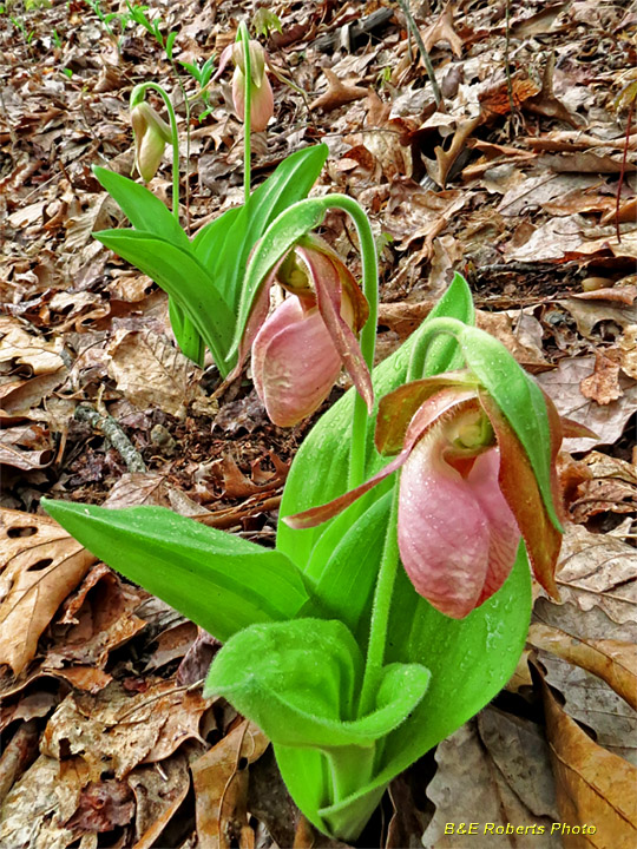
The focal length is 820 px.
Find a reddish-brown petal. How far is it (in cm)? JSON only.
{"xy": [527, 494], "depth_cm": 20.4}
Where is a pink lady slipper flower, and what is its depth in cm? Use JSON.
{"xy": [459, 492], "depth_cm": 22.1}
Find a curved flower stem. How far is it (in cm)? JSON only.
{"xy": [366, 331], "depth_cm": 28.2}
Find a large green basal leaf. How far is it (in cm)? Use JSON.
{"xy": [189, 564], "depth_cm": 25.0}
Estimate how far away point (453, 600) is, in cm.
21.9
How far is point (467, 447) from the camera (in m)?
0.223
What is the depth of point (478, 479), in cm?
22.8
